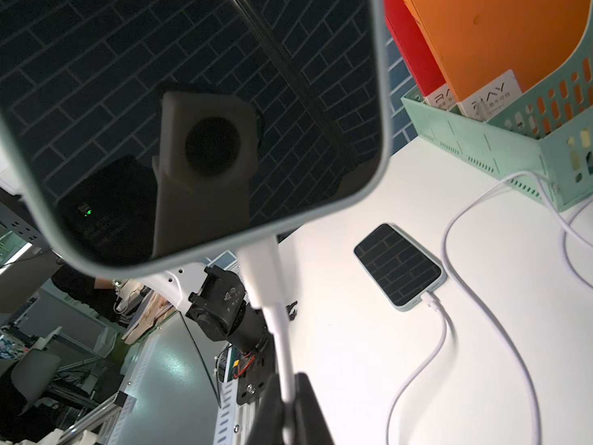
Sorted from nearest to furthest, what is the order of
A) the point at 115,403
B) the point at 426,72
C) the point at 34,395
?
the point at 426,72 < the point at 115,403 < the point at 34,395

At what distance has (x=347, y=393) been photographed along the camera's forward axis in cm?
31.3

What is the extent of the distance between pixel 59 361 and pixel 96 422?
1705 millimetres

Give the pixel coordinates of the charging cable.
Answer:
(281, 355)

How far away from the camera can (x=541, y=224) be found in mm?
310

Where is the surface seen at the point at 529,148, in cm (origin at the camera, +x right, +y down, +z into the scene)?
(23.1, -6.9, 28.7)

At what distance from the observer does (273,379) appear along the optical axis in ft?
0.28

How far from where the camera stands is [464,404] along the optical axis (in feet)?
0.80

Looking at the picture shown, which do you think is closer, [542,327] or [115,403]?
[542,327]

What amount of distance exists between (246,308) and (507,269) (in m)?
0.33

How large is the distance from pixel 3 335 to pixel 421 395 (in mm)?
2782

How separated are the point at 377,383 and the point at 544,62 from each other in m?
0.40

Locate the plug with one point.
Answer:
[260,271]

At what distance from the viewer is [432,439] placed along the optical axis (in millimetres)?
242

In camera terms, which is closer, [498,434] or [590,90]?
[498,434]

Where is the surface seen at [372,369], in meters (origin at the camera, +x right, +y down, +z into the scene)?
(0.085, 0.157, 0.315)

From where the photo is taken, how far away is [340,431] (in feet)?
0.95

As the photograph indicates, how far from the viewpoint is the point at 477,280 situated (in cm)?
31.0

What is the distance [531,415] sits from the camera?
21.6 cm
